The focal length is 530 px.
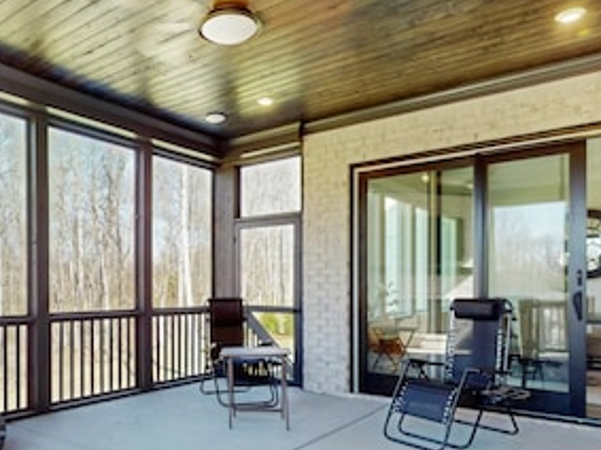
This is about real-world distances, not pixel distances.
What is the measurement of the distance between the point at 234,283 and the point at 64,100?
2.87 m

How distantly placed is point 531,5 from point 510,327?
8.19 ft

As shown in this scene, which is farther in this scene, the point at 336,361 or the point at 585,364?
the point at 336,361

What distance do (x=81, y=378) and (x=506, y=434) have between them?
367cm

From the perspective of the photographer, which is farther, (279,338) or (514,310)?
(279,338)

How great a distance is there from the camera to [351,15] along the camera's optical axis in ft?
12.5

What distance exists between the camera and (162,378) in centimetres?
557

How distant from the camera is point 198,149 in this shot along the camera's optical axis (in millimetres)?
6191

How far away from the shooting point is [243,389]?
17.8 ft

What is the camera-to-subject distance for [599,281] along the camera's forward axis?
711 centimetres

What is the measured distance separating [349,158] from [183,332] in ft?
8.73

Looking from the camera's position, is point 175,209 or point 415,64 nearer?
point 415,64

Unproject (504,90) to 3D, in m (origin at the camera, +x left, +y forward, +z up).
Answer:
(-1.65, 5.19, 1.11)

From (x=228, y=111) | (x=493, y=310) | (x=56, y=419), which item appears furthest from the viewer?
(x=228, y=111)

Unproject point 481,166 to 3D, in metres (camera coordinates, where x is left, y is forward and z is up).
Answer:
(-1.52, 5.27, 0.48)

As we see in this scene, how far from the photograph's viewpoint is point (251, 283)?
247 inches

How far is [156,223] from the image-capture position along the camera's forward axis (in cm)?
563

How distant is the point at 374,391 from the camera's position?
5.46 meters

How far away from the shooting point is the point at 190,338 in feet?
19.8

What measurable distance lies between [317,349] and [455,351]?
1.49 meters

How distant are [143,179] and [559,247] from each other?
12.6 feet

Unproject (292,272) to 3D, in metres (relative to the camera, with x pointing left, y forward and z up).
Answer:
(0.16, 6.10, -0.57)

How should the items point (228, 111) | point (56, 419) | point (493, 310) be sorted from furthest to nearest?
point (228, 111) > point (493, 310) > point (56, 419)
